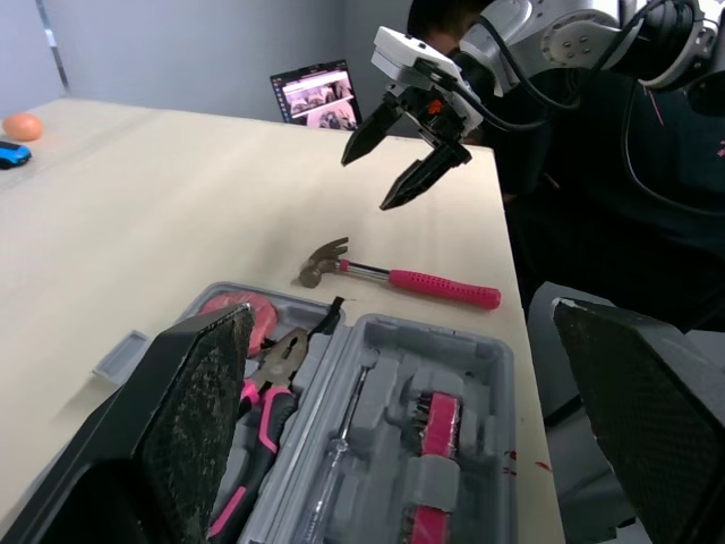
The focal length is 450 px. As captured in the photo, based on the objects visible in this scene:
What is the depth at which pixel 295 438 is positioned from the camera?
0.805 ft

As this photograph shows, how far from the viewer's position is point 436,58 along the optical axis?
0.977 ft

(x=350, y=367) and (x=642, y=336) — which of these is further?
(x=350, y=367)

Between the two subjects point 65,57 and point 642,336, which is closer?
point 642,336

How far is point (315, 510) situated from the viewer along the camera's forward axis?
8.67 inches

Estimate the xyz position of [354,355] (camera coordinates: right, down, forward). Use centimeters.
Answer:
(-0.7, 5.7, 30.4)

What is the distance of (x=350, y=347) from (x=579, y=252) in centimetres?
70.6

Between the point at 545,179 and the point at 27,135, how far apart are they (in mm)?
909

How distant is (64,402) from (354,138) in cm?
29.0

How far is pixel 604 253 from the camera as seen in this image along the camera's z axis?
0.842m

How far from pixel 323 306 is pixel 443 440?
0.139 meters

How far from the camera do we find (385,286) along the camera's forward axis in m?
0.396

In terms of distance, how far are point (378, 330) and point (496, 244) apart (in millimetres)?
196

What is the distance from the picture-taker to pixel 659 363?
67mm

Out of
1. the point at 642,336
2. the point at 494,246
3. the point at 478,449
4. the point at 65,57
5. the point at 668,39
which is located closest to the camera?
the point at 642,336

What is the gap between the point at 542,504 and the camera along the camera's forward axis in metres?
0.244

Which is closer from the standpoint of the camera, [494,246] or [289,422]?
[289,422]

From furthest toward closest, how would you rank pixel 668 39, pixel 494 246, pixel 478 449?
pixel 494 246 > pixel 668 39 > pixel 478 449

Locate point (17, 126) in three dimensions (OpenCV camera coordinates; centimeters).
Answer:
(-50.2, -21.2, 62.9)

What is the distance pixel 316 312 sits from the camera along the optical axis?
342 millimetres

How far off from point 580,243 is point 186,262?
74.1cm

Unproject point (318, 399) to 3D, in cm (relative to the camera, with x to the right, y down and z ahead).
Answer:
(-2.8, 7.7, 27.0)

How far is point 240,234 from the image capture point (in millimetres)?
453
